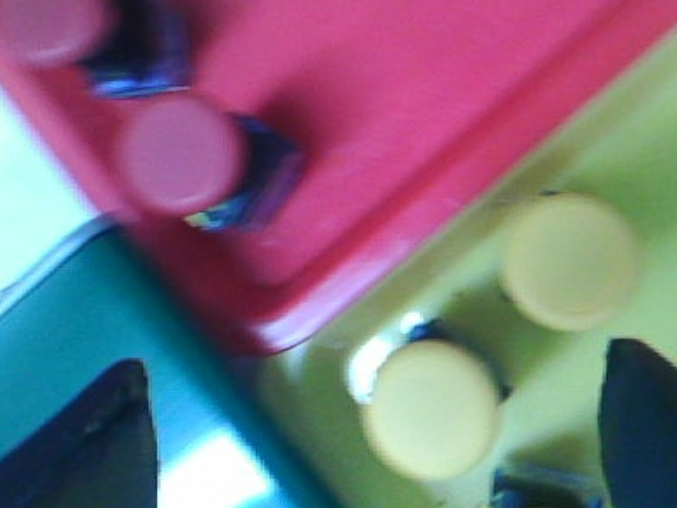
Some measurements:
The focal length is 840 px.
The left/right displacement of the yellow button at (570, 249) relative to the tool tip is 2.1 in to the right.
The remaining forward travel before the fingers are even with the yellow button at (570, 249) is 4.6 in.
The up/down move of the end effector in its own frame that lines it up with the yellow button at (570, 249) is 1.1 in down.
